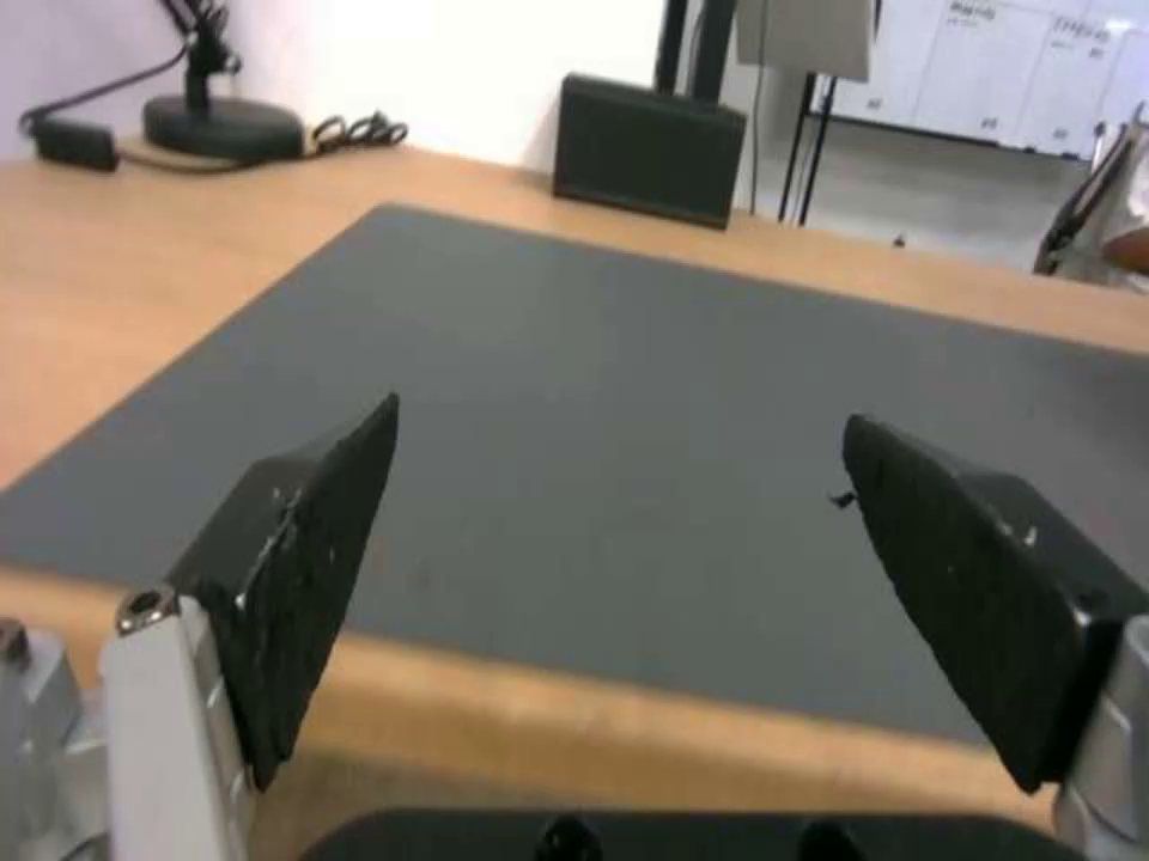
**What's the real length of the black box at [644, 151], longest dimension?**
I'd say 7.8 inches.

